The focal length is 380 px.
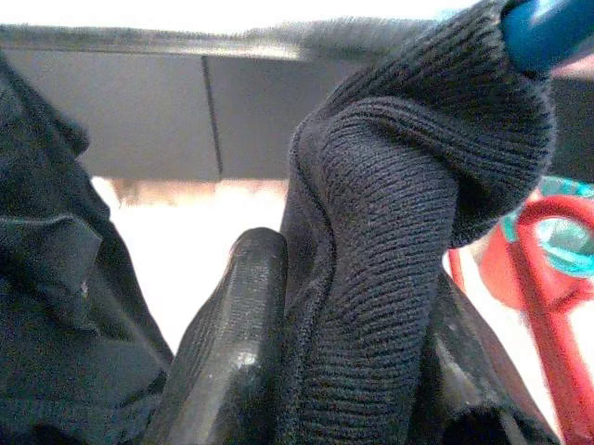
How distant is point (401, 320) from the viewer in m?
0.056

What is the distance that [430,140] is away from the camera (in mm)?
61

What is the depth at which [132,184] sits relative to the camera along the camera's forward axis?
1161 millimetres

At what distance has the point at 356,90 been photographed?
7.3cm

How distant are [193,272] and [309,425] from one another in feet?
3.150

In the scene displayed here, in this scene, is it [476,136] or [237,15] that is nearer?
[476,136]

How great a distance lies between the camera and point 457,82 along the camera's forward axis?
0.192ft

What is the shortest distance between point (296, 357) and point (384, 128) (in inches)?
1.61

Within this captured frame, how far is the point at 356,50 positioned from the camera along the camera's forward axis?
74 mm

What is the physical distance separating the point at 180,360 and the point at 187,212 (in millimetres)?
1090

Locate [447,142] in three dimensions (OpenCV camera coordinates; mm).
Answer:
(23, -13, 60)

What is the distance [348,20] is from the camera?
0.073m

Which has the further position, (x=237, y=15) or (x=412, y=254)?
(x=237, y=15)

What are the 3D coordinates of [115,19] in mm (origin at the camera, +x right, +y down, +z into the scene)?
(-47, -51, 95)

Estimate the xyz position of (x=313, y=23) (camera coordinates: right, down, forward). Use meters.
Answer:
(0.002, -0.041, 0.078)

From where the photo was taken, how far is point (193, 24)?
92mm

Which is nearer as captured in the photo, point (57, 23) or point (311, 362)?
point (311, 362)

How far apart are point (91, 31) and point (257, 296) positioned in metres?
0.085

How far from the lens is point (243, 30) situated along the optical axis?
8.8 centimetres

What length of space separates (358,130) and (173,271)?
0.977m
